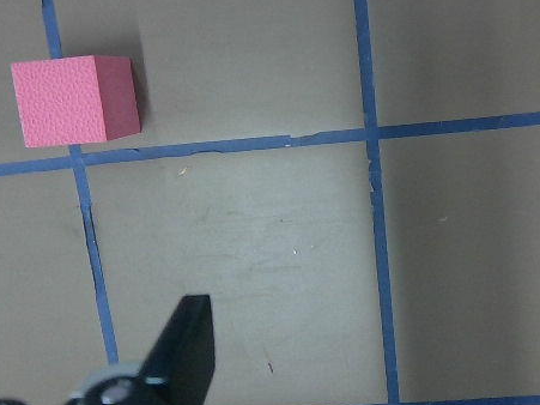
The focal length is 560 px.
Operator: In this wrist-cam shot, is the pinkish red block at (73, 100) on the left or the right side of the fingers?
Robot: left
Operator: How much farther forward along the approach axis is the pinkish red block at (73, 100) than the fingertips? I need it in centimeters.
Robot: 23.0
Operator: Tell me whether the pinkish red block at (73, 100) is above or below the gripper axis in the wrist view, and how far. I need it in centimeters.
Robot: 3.7 up
